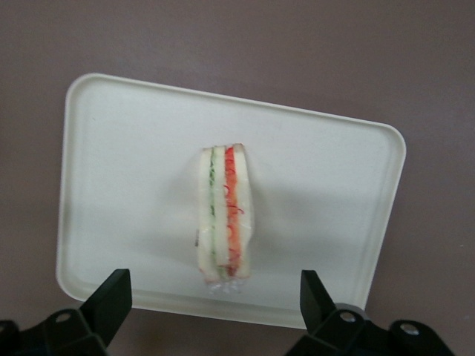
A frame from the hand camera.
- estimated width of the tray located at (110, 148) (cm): 27
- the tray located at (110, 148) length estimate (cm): 39
